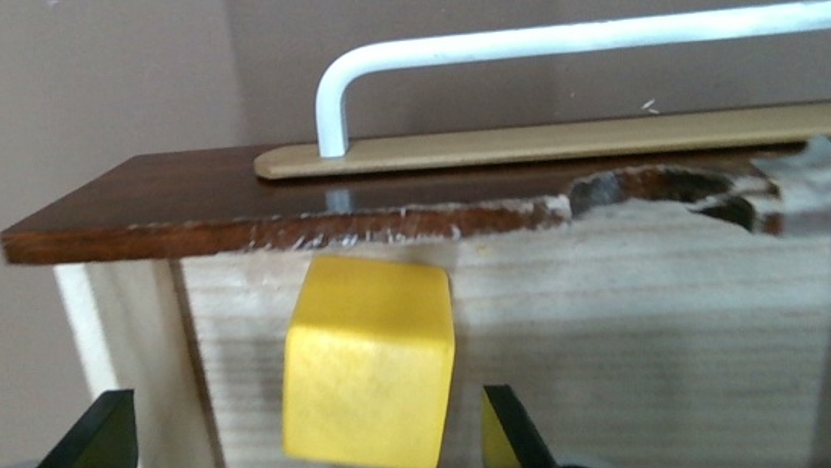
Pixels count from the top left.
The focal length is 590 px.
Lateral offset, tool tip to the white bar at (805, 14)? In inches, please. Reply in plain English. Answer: Relative to the jaws, the side-to-side position of the white bar at (805, 14) is 4.7 in right.
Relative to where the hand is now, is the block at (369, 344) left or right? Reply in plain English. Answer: The block at (369, 344) is positioned to the gripper's right.
